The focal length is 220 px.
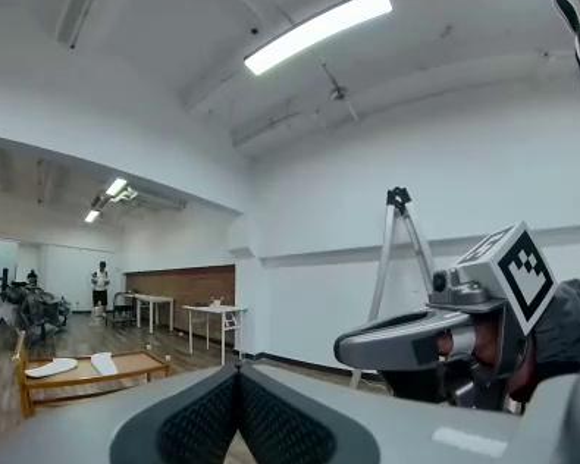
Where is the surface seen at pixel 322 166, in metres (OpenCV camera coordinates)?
(0.426, -0.837, 2.885)

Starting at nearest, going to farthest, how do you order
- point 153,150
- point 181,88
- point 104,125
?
point 104,125 → point 153,150 → point 181,88

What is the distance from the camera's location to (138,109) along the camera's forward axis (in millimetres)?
1909

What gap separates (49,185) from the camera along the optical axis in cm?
328.4

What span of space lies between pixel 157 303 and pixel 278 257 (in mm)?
3601

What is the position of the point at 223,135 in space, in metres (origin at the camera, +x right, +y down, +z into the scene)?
(-0.907, -1.432, 3.036)

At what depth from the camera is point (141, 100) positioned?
1.943m

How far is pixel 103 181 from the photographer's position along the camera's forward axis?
148.09 inches

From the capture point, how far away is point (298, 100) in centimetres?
266.3

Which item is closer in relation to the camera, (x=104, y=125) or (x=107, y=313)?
(x=104, y=125)

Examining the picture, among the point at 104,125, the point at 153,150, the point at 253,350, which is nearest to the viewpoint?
the point at 104,125

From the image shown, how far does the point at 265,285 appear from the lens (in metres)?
3.141

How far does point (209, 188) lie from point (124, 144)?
3.744ft

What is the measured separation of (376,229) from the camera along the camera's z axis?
2.433 meters

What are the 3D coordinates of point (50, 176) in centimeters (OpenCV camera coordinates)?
(-508.2, -145.1, 304.2)

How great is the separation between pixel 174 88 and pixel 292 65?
1.463 m

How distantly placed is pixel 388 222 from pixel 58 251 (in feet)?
23.876

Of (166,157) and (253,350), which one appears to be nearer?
(166,157)

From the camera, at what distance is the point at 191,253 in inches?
160.41

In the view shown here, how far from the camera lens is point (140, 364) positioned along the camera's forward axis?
0.788 m

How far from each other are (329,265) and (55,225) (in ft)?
22.473

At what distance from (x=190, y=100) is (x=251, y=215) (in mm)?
1773

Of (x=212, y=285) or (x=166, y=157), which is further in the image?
(x=212, y=285)
